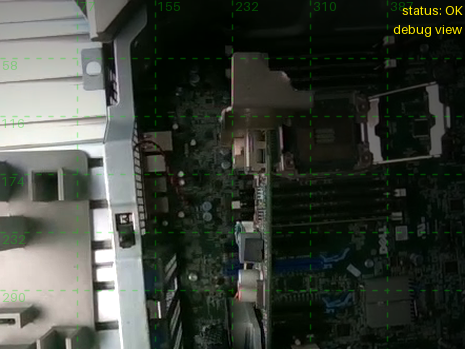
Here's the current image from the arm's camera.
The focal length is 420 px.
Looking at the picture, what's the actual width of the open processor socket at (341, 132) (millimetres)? Maybe 75 mm.
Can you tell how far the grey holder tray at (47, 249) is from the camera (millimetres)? That's 396 mm.
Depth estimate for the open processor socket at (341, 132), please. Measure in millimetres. It's 379 mm away.
